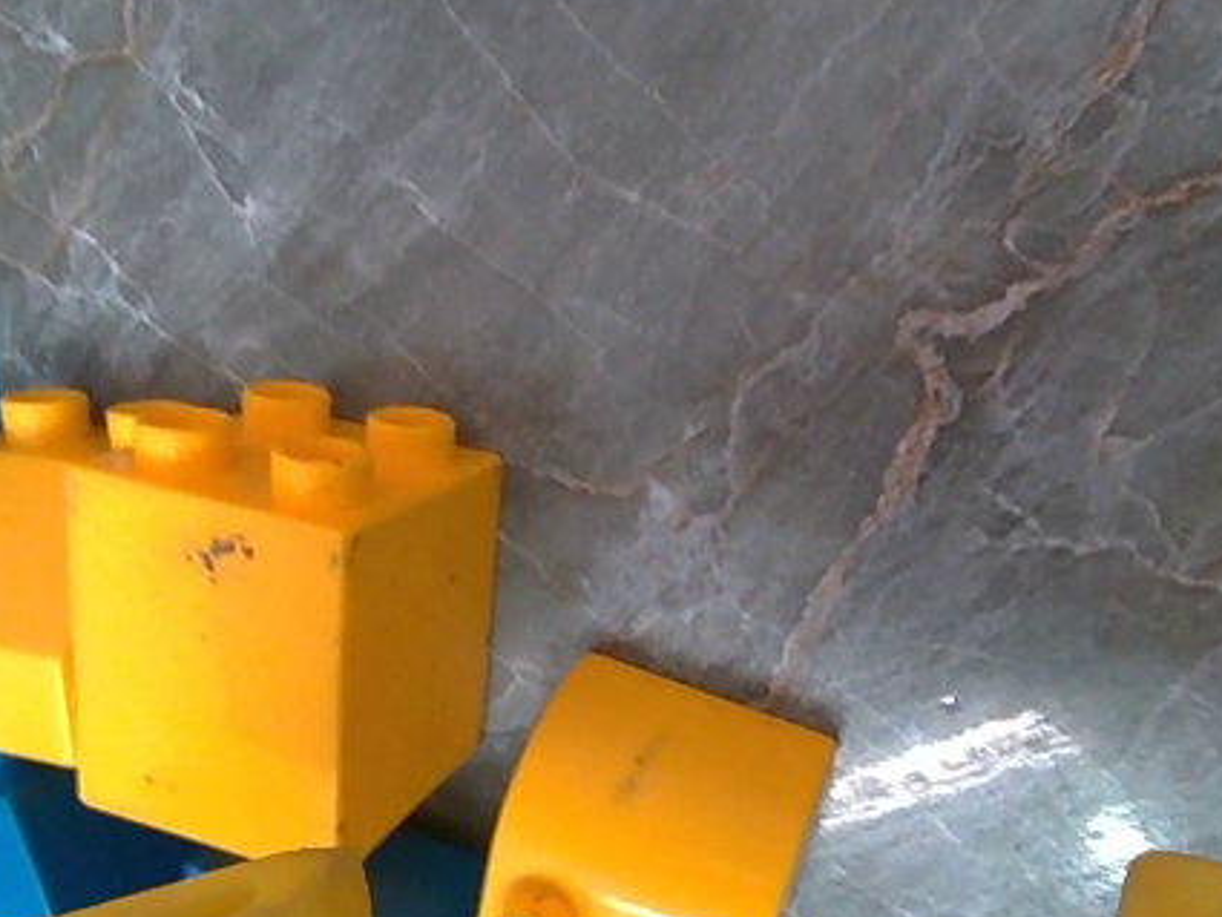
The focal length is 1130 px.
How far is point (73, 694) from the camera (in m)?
0.117
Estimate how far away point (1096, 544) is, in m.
0.114
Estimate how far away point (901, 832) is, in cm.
12.9
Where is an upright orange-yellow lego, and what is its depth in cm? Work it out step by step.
Pixel: (242, 639)
Edge pixels: (73, 619), (490, 619)
Size in pixels = 490 - 73 = 417 px
Real size ≈ 4.3 cm
Distance = focal length · real size / size in pixels = 1130 · 4.3 / 417 = 11.7 cm
